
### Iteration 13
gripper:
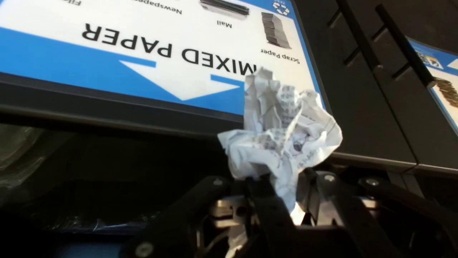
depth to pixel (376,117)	28 centimeters
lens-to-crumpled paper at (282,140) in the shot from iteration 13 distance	13 centimeters
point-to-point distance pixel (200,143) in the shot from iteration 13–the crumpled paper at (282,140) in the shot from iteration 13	8 centimeters

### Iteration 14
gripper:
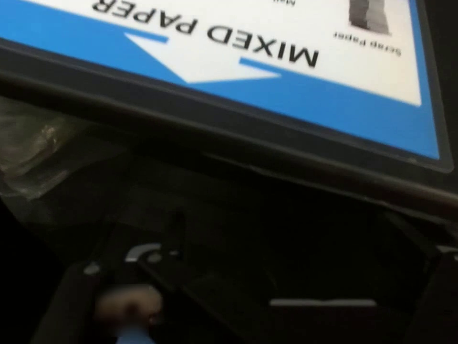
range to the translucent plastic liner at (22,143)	29 centimeters
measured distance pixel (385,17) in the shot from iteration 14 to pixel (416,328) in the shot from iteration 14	26 centimeters
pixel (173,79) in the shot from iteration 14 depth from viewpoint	20 centimeters
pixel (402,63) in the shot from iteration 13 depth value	38 centimeters
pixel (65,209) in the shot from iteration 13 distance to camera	47 centimeters
